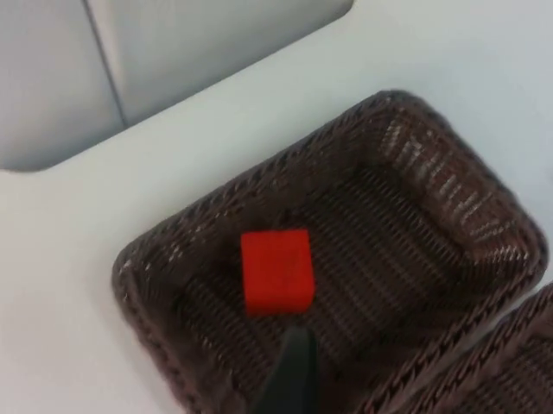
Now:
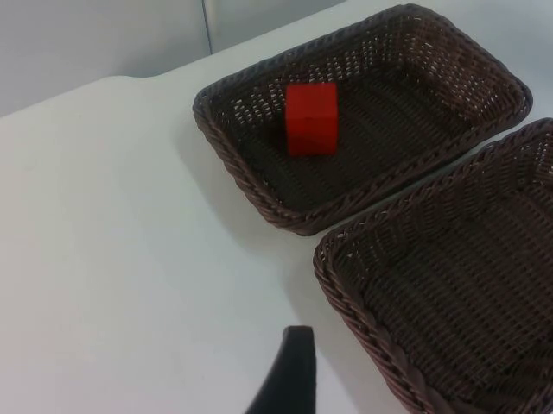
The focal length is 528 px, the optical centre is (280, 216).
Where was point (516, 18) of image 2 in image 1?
[507, 68]
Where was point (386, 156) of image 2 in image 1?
[368, 307]
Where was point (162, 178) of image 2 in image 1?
[73, 349]
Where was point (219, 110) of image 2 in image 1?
[149, 276]
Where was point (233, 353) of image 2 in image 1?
out of view
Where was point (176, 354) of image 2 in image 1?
out of view
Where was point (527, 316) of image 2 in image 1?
out of view
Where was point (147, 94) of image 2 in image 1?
[38, 204]
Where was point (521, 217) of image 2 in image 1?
[523, 388]
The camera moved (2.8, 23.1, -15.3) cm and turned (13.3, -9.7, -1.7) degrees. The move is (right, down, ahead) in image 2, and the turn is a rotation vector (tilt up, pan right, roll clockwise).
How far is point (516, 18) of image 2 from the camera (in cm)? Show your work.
In image 1: (507, 68)
Lens distortion: small
Corrected for the turn = (507, 68) rotated by (-13.3, 9.7, 1.7) degrees = (614, 195)
Disparity in y = 195 - 18 = 177 px
Pixels from centre = 195 - 216 = -21 px
Depth = (focal length × move down - pixels from centre × move ahead) / disparity = (528 × 23.1 - (-21) × (-15.3)) / 177 = (12196.8 - 321.3) / 177 = 11875.5 / 177 = 67.1 cm
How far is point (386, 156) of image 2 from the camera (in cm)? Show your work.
In image 1: (368, 307)
Lens distortion: small
Corrected for the turn = (368, 307) rotated by (-13.3, 9.7, 1.7) degrees = (469, 453)
Disparity in y = 453 - 156 = 297 px
Pixels from centre = 453 - 216 = 237 px
Depth = (focal length × move down - pixels from centre × move ahead) / disparity = (528 × 23.1 - 237 × (-15.3)) / 297 = (12196.8 - (-3626.1)) / 297 = 15822.9 / 297 = 53.3 cm
